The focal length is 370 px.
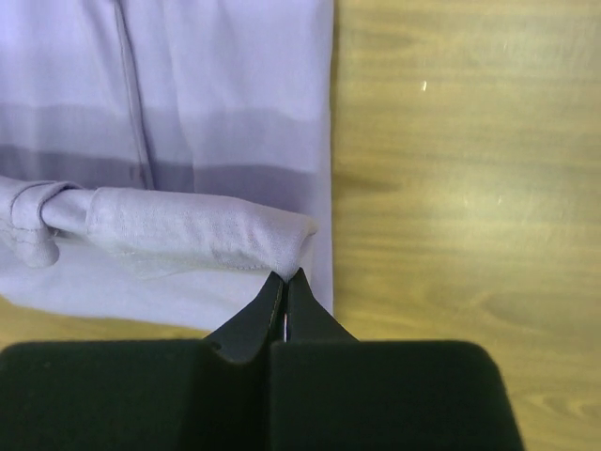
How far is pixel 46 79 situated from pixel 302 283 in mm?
200

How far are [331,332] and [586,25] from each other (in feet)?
0.565

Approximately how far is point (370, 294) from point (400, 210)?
0.058 meters

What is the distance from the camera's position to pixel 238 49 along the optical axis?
0.601ft

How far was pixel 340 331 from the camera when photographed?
86 mm

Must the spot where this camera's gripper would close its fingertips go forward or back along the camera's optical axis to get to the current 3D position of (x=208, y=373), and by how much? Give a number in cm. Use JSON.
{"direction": "back", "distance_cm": 10.8}

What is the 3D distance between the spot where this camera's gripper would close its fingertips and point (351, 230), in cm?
7.7

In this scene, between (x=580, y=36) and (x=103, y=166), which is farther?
(x=103, y=166)

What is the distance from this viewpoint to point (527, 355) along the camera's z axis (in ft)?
0.744

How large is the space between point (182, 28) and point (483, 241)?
0.633 ft

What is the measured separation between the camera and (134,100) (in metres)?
0.203

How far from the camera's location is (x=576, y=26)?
0.156 metres

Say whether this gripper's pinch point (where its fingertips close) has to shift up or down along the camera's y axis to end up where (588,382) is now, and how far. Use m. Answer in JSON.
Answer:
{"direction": "down", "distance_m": 0.076}

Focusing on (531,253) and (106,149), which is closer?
(531,253)

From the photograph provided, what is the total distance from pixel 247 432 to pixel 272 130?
16.2 centimetres

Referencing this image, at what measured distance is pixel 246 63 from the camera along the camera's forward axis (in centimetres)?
18.5

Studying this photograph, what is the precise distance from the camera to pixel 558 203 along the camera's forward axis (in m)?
0.186

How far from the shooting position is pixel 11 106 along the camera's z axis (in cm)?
22.2

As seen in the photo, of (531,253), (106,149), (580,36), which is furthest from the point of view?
(106,149)

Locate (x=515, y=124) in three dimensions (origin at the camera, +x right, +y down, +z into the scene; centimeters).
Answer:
(10.2, -5.0, 17.6)

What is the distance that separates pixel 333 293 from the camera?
23.6 cm

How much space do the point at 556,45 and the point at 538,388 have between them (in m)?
0.201

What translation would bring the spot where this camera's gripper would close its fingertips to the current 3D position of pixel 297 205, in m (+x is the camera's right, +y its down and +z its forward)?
(0.002, -0.032, 0.059)

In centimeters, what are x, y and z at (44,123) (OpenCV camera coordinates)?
(-15.7, -6.4, 22.3)

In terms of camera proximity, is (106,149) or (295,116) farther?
(106,149)

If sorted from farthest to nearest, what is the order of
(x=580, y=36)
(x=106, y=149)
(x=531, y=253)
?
(x=106, y=149) > (x=531, y=253) > (x=580, y=36)

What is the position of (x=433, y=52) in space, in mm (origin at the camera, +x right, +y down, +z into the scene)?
(61, -82, 170)
